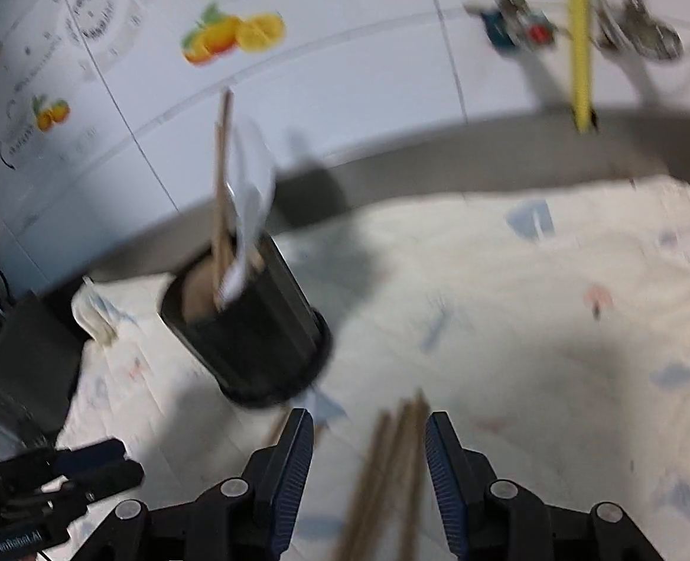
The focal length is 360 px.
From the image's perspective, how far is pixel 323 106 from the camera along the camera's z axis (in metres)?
0.318

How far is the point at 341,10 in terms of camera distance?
255 mm

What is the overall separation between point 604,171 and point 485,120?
5.61 inches

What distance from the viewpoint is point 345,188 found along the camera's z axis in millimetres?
345

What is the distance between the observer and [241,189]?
0.260m

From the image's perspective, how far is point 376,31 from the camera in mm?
267

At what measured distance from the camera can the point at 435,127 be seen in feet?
1.048

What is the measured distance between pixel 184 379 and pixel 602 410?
378mm

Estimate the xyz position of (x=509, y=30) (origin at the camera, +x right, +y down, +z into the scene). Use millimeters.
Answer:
(126, -208, 220)

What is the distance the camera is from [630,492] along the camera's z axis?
0.136m

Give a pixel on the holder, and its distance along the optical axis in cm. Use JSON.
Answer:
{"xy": [253, 340], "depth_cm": 24.4}

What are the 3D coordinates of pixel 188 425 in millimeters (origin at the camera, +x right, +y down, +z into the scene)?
(-150, 131, 299)

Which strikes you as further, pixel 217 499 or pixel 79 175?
pixel 79 175

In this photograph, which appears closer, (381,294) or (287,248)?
(381,294)

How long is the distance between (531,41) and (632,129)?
174 millimetres

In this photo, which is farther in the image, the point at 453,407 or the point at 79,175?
the point at 79,175

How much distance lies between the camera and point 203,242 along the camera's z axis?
0.390 m

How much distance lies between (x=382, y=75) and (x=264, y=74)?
109 millimetres
